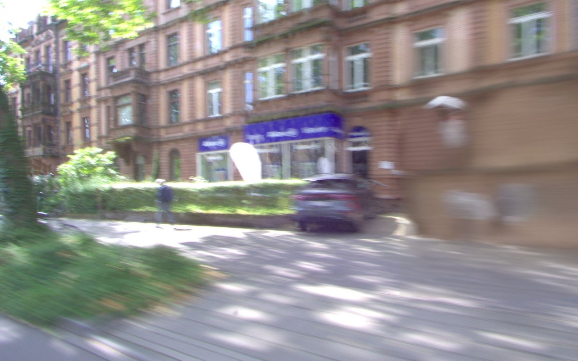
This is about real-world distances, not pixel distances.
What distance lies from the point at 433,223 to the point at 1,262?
11.0 meters

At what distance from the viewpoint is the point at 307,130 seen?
15.6 metres

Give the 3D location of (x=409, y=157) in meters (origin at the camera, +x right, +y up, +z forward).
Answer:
(5.55, 1.02, 15.51)

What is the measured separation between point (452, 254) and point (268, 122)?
1167 centimetres

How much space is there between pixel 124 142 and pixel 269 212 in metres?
17.7

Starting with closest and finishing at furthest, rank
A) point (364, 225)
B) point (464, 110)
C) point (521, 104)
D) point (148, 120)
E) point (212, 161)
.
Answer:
point (364, 225) < point (521, 104) < point (464, 110) < point (212, 161) < point (148, 120)

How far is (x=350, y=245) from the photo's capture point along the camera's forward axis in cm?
788

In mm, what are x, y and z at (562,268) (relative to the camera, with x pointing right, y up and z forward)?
(4502, -1401, 5527)

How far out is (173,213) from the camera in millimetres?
12199

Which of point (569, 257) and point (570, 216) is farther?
point (570, 216)

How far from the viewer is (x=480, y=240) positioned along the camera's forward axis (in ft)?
26.8

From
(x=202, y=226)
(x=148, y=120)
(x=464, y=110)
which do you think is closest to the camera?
(x=202, y=226)

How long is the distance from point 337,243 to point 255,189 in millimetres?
4068

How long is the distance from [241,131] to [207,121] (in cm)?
308

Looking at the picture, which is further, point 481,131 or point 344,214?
point 481,131

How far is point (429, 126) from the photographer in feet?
49.6

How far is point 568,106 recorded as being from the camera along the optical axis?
479 inches

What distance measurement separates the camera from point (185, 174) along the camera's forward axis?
22.0m

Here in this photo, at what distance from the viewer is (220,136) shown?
2044cm

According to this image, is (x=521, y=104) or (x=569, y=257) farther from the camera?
(x=521, y=104)

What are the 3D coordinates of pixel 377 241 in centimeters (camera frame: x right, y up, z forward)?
(218, -146, 829)

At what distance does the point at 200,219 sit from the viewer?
12907 mm

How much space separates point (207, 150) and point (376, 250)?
15.8m
